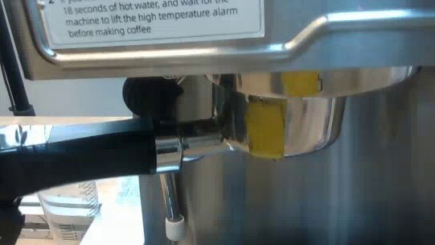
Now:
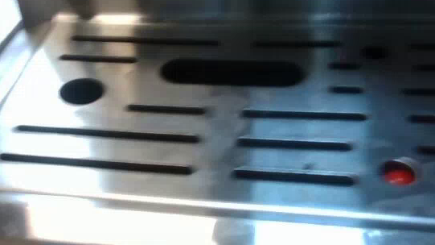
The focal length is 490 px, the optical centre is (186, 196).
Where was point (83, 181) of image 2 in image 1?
out of view
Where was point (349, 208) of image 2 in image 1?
out of view
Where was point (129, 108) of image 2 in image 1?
out of view
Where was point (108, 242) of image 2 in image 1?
out of view
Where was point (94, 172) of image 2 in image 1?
out of view
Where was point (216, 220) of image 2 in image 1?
out of view
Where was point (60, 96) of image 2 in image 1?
out of view
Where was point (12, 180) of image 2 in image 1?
out of view
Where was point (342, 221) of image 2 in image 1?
out of view
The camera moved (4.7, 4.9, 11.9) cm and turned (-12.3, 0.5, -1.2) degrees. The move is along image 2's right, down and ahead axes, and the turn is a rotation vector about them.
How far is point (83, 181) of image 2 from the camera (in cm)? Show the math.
Match in image 1: out of view, so can't triangulate
Depth ~ 15.5 cm
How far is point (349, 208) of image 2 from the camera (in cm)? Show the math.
Match in image 1: out of view, so can't triangulate
Depth ~ 13.8 cm
